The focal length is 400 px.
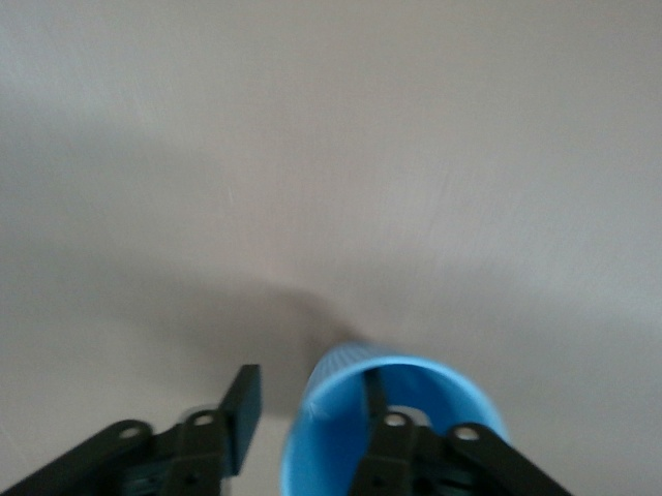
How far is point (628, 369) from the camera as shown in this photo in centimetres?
25.3

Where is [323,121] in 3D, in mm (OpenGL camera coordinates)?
(-6, 70, -213)

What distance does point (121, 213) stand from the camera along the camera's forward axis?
209 mm

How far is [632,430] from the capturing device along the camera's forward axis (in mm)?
260

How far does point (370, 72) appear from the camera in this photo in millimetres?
212

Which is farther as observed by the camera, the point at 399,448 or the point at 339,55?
the point at 339,55

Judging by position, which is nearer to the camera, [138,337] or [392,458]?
[392,458]

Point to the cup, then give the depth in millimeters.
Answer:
[341,433], 207 millimeters

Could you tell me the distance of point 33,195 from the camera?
0.203 m

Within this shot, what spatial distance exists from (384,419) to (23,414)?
0.216 m

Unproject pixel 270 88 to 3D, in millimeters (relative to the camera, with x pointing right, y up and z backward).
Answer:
(-33, 85, -208)

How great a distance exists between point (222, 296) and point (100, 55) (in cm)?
13.6

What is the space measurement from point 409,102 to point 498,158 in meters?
0.059

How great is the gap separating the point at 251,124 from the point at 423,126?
9.3cm

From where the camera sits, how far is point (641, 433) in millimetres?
261

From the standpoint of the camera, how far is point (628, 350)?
0.822 feet

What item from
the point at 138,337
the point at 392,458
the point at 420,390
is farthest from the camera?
the point at 138,337

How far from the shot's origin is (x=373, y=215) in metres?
0.224
